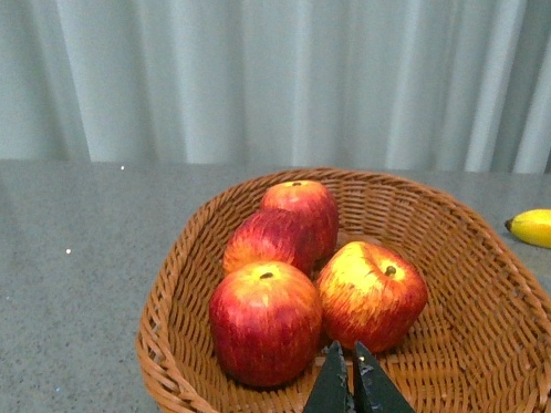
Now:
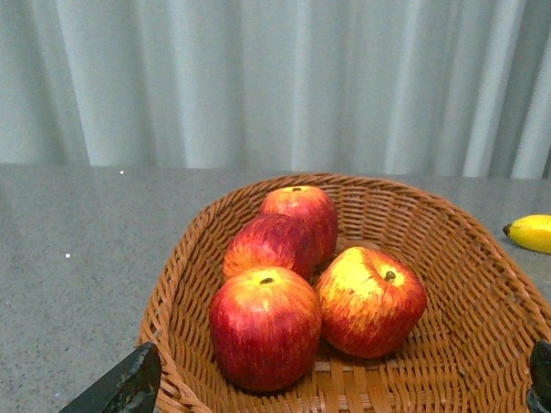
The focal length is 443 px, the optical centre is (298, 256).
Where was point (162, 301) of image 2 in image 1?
[161, 296]
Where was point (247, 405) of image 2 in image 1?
[247, 400]
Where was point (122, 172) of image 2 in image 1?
[122, 167]
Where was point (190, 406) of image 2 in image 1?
[189, 401]
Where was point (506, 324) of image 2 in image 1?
[507, 319]
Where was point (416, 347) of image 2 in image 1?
[417, 341]
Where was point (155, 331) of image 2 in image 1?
[154, 326]
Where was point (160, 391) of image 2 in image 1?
[160, 386]
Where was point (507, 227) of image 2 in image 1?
[509, 222]
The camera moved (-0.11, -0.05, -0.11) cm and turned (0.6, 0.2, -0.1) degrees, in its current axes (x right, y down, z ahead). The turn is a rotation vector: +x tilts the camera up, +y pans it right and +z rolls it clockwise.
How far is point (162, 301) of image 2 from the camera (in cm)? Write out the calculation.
Same point in image 1: (161, 296)
Lens distortion: small
With the camera's turn undone = (161, 296) rotated by (-0.6, -0.2, 0.1) degrees = (159, 300)
Parallax in x = 159 - 162 = -3 px, too small to triangulate
Depth by eye: about 25.9 cm
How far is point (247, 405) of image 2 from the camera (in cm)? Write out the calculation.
Same point in image 1: (247, 400)
Lens distortion: small
With the camera's turn undone = (247, 400) rotated by (-0.6, -0.2, 0.1) degrees = (245, 405)
Parallax in x = 245 - 247 = -2 px, too small to triangulate
Depth by eye: about 25.5 cm
